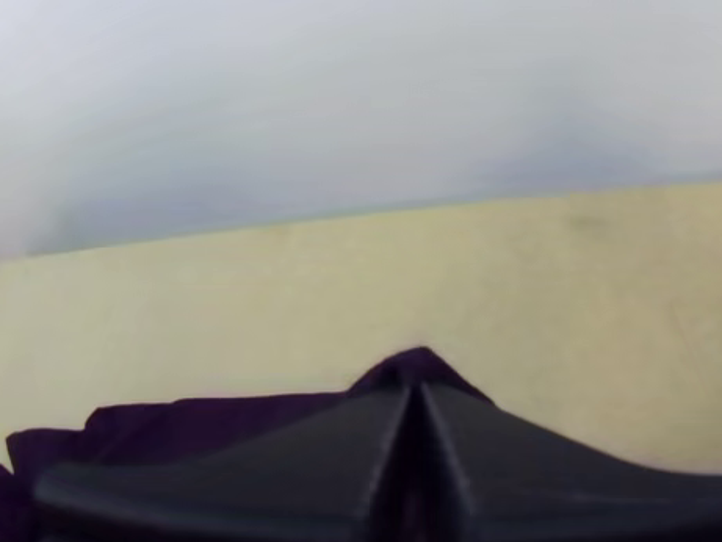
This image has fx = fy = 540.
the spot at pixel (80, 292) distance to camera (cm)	60.9
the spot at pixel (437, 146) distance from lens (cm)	54.3
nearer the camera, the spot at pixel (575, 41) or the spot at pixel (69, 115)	spot at pixel (575, 41)
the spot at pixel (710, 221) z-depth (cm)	37.2
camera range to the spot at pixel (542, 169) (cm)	53.2
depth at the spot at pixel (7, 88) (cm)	59.7
